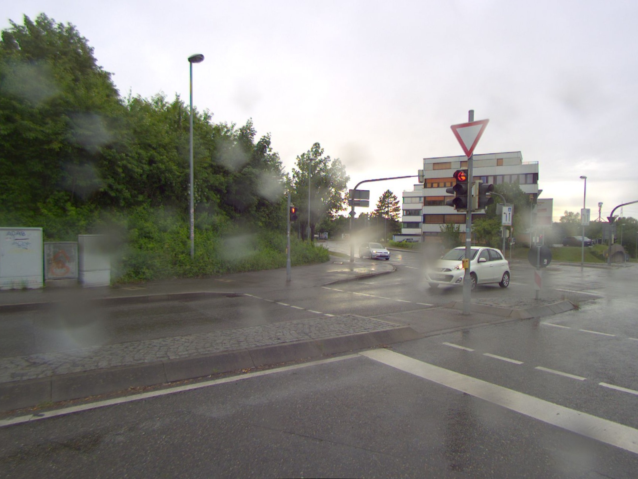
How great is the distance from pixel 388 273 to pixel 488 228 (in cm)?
4589

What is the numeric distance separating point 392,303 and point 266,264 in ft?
34.5

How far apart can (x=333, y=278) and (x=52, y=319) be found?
902cm

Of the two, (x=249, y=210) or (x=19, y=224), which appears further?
(x=249, y=210)

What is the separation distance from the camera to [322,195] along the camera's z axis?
45733mm

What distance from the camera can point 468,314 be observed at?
26.6ft

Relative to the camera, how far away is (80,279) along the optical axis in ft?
36.6

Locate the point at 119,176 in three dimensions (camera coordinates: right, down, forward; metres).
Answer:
(-7.65, -2.32, 15.12)

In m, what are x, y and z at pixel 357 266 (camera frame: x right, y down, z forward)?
(1.68, 1.14, 17.14)

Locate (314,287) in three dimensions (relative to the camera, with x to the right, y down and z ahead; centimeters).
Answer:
(-15, 149, 1261)

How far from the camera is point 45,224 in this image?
1260 cm

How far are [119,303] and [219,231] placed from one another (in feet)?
34.2

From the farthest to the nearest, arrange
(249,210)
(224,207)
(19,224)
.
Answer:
(249,210) → (224,207) → (19,224)

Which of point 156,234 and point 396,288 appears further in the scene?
point 156,234

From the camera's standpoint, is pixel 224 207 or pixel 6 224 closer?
pixel 6 224

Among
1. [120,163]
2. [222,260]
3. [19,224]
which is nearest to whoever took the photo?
[19,224]

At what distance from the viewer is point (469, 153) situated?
8.48 meters

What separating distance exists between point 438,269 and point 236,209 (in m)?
13.3

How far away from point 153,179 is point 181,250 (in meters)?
5.98

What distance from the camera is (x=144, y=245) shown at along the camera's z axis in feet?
46.7

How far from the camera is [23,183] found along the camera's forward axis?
13.1 metres

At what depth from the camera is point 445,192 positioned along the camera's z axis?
28.1ft

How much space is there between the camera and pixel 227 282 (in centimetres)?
1648
